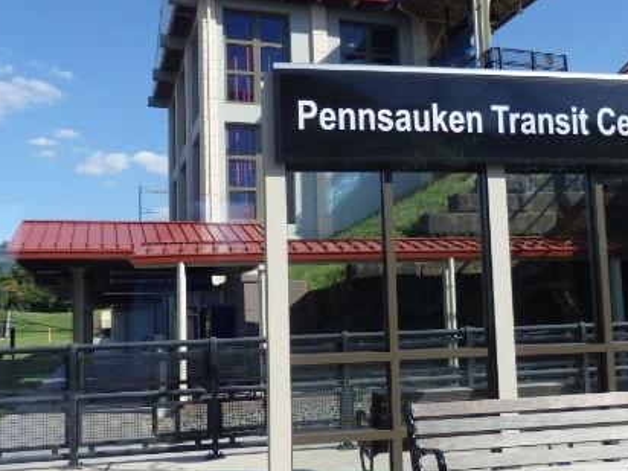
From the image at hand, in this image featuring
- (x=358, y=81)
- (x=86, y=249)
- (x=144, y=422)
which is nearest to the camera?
(x=358, y=81)

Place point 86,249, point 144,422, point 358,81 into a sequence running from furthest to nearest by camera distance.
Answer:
point 86,249, point 144,422, point 358,81

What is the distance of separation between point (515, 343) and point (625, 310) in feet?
11.5

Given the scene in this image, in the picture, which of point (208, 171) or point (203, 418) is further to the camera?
point (208, 171)

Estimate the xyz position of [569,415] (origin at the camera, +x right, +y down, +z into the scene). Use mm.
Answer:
(1625, 1144, 4580)

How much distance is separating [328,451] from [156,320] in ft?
58.8

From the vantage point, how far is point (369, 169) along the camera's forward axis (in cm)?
503

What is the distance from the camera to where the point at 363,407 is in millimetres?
5186

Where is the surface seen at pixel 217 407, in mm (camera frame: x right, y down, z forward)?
(-1102, 1966, 8366)

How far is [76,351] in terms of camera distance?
8.10 meters

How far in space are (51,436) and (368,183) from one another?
4936 millimetres

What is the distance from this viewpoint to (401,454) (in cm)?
479

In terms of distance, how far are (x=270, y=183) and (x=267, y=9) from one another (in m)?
20.1

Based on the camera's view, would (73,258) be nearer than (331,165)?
No

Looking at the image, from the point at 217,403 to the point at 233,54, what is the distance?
1671cm

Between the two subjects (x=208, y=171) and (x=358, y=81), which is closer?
(x=358, y=81)

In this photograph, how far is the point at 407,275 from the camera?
5.44 m

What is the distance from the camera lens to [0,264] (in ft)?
57.8

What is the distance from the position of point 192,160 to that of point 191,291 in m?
11.5

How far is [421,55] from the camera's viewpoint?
2478 cm

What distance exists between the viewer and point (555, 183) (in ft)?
19.0

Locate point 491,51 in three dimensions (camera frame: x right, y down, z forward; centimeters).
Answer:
(503, -522, 2055)

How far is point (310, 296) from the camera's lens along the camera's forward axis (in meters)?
5.84
